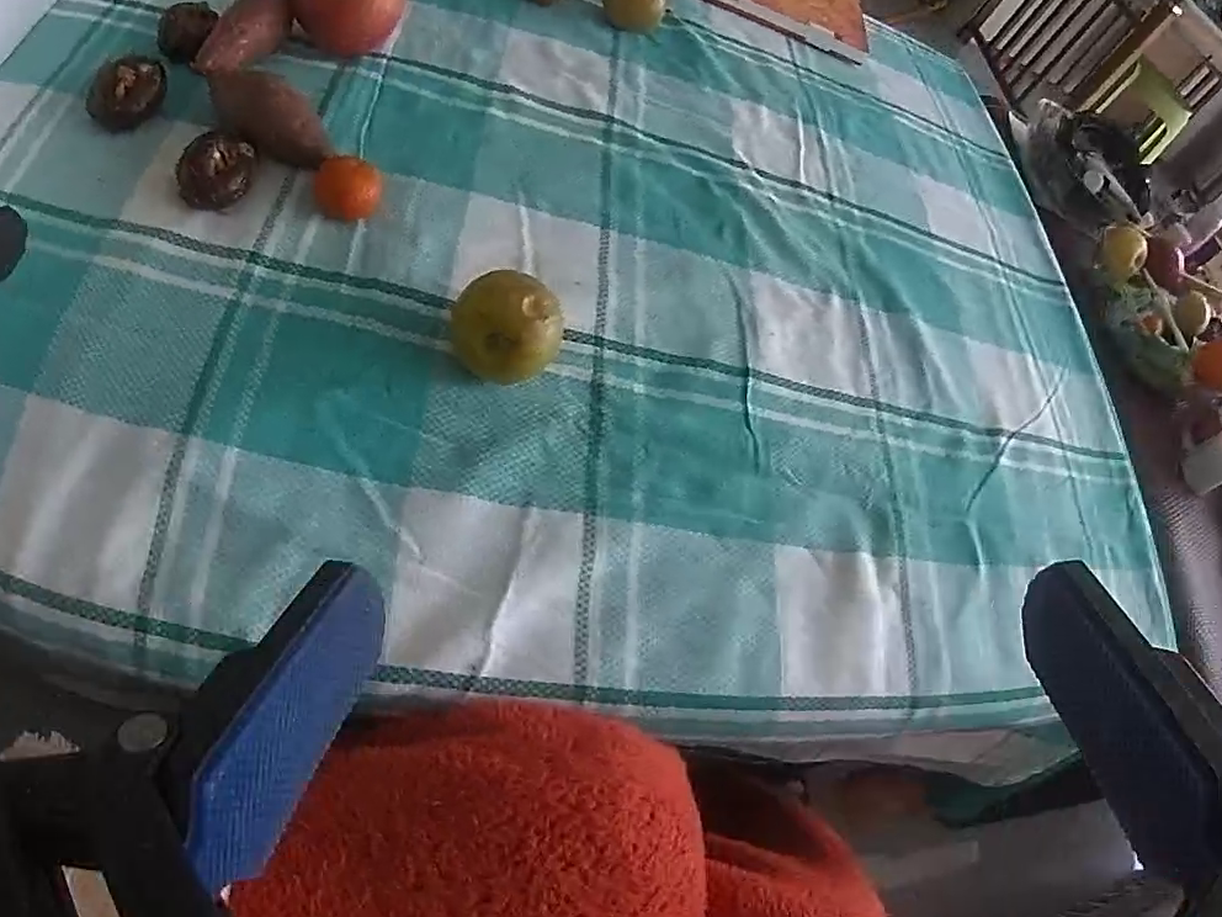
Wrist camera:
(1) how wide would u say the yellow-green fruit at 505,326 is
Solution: Maybe 50 mm.
